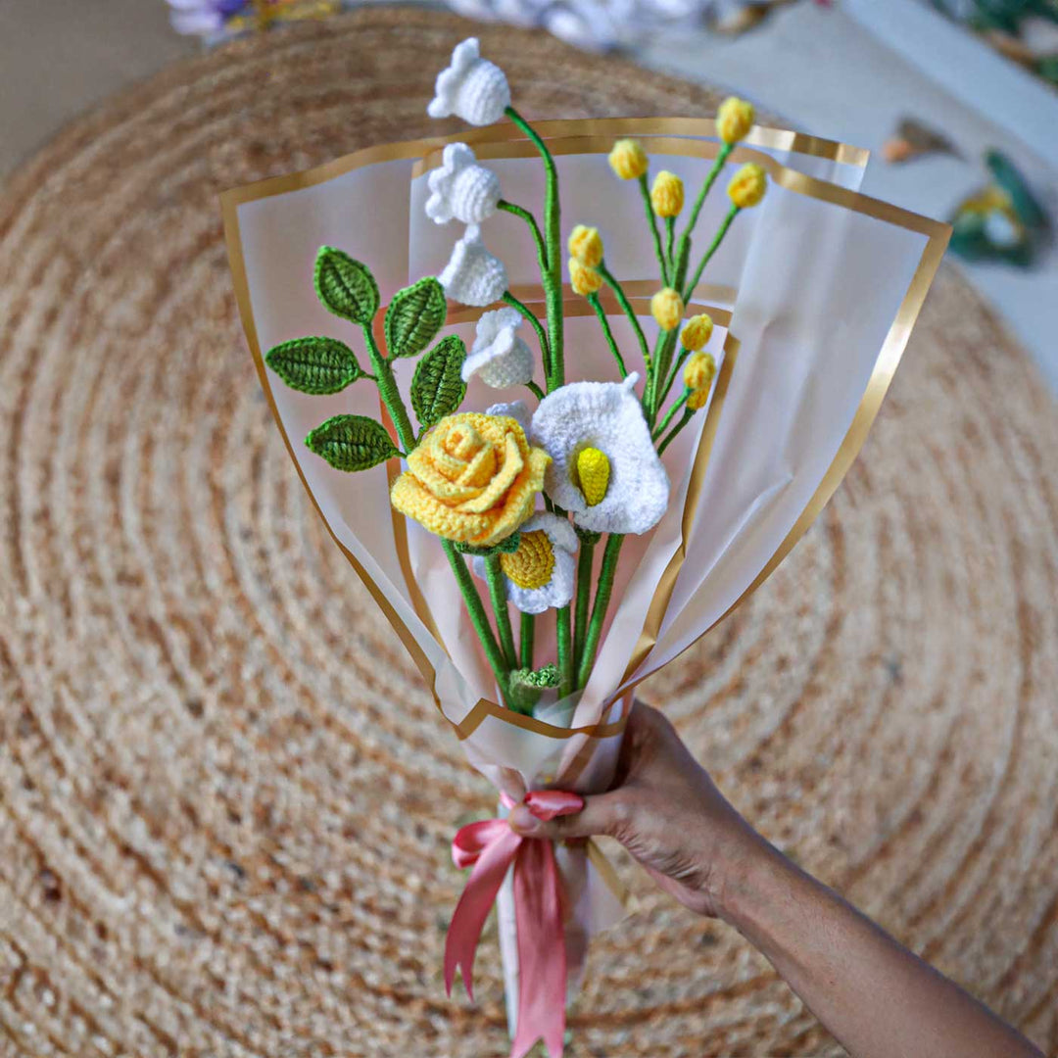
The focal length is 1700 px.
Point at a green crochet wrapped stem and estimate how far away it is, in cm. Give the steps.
Pixel: (553, 251)
Endpoints: (512, 107), (560, 384)
Apparent size = sqrt((560 - 512)**2 + (384 - 107)**2) = 281 px
True size ~ 12.9 cm
Distance from the camera = focal length * true size / apparent size = 1700 * 12.9 / 281 = 78.0 cm
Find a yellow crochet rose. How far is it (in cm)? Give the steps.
Pixel: (472, 479)
Endpoints: (394, 504), (546, 454)
Apparent size = sqrt((546 - 394)**2 + (504 - 454)**2) = 160 px
True size ~ 7.0 cm
Distance from the camera = focal length * true size / apparent size = 1700 * 7.0 / 160 = 74.4 cm
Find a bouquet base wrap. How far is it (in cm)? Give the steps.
Pixel: (725, 467)
Endpoints: (509, 1001), (712, 124)
Apparent size = sqrt((712 - 509)**2 + (1001 - 124)**2) = 900 px
True size ~ 44.8 cm
Distance from the camera = focal length * true size / apparent size = 1700 * 44.8 / 900 = 84.6 cm
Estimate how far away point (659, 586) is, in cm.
85.4
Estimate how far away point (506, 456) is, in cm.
74.4
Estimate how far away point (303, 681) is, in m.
1.263
